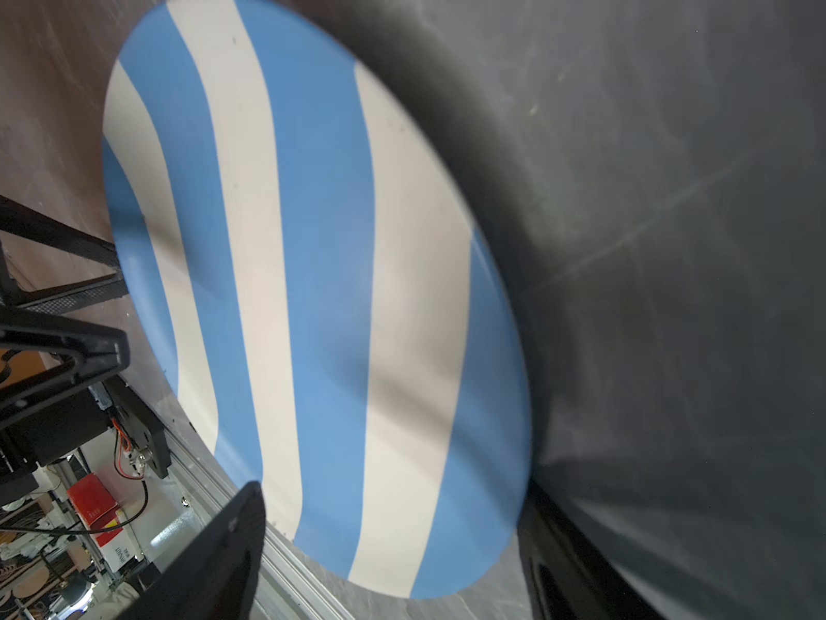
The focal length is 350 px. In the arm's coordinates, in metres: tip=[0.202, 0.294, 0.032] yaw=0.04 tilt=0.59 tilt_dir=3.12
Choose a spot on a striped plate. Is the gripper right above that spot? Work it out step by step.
Striped plate: at (320, 300)
Going straight down, the gripper lands at: (414, 470)
Error right in the image ≈ -0.034 m
Error up in the image ≈ 0.042 m
Image right, in the arm's axes = (cos(yaw), sin(yaw)) = (cos(0.04), sin(0.04)) = (0.999, 0.040)
Image up, in the arm's axes = (-sin(yaw), cos(yaw)) = (-0.040, 0.999)
Move = error right × image right + error up × image up = -0.034 × (0.999, 0.040) + 0.042 × (-0.040, 0.999) = (-0.036, 0.041) m
New position = tip + move = (0.202, 0.294) + (-0.036, 0.041) = (0.166, 0.335) m
Length of the move = √((-0.036)² + 0.041²) = 0.055 m
Lined up (within 0.02 m)? 0.055 ≥ 0.02, so no
